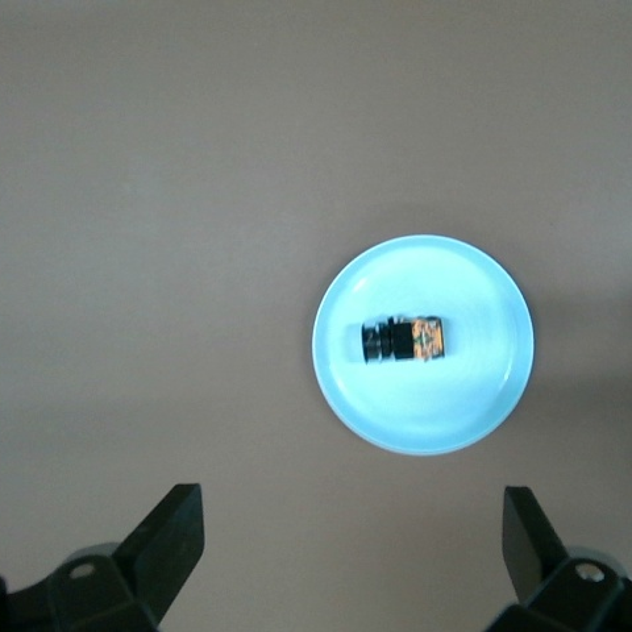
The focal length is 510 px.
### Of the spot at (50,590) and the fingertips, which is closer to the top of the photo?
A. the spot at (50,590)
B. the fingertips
B.

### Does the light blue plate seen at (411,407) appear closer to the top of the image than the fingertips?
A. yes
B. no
A.

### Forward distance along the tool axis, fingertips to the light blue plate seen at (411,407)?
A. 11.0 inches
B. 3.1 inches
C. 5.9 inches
A.

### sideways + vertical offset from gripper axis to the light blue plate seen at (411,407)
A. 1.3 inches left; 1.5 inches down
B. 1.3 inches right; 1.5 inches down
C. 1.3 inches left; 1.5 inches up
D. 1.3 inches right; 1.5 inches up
B.

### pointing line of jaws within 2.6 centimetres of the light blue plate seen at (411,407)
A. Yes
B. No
B.

